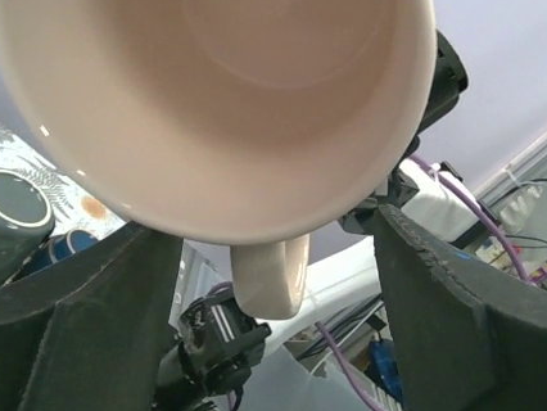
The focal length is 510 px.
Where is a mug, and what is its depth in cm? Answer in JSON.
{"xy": [209, 5], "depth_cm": 14.1}
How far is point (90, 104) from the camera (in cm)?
11.8
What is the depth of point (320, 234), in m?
0.810
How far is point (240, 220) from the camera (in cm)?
11.0
